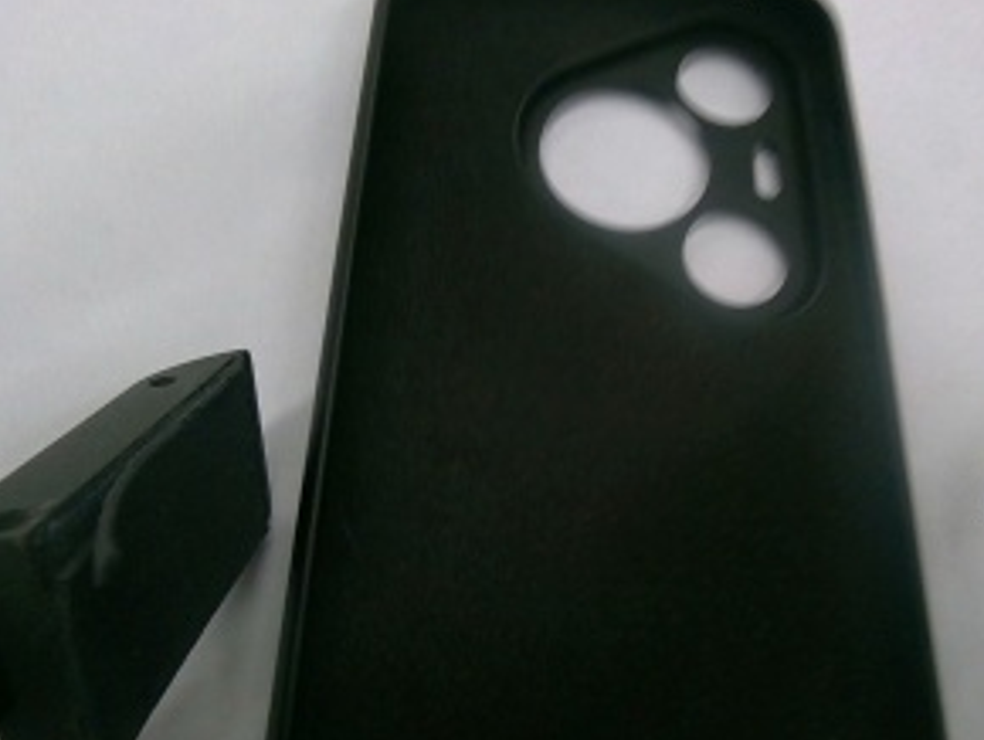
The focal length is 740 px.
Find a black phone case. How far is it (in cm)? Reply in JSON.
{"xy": [605, 592], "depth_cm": 9.7}
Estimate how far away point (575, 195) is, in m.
0.123
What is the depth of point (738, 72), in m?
0.138
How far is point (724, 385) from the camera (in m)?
0.110
